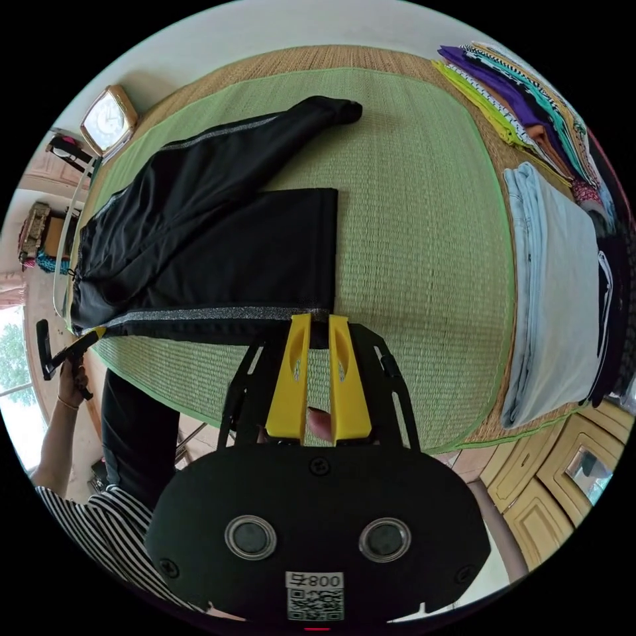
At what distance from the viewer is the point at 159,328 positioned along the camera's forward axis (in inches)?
7.93

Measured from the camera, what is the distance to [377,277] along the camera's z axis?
0.180 meters

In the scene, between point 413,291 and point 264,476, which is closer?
point 264,476

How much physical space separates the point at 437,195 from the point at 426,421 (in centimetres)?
26.8

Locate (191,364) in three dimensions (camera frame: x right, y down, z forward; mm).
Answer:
(-171, 54, 208)

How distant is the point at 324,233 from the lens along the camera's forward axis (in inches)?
7.17

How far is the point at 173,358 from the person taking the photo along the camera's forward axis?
0.211 metres

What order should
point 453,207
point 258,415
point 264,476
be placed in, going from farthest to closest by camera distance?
point 453,207, point 258,415, point 264,476

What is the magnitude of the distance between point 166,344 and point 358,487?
0.289 metres

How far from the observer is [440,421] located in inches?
7.06

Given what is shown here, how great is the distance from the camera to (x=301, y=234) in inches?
7.29

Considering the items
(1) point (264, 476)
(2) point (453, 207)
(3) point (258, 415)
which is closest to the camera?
(1) point (264, 476)

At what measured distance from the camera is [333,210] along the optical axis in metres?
0.179

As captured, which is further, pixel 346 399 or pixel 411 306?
pixel 411 306

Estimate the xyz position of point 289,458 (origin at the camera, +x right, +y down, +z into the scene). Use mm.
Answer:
(-9, 40, 46)

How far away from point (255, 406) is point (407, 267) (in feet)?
0.605

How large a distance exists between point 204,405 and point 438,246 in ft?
1.151

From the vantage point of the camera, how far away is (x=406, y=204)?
0.556 feet

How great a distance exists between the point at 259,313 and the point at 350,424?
15.8 centimetres

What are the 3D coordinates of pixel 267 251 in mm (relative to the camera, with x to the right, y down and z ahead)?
(-57, -79, 191)

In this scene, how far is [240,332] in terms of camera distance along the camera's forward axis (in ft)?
0.630

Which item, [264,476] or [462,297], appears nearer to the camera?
[264,476]

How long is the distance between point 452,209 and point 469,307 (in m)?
0.117
